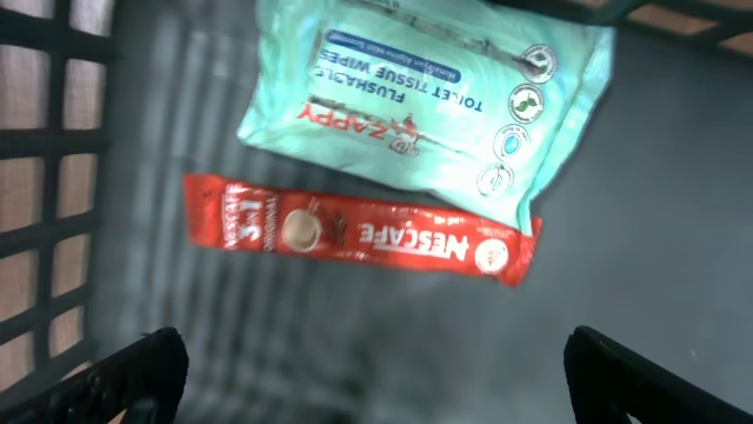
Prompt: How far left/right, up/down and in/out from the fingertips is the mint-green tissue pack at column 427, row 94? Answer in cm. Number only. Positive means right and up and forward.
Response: [+1.9, +4.9, +7.5]

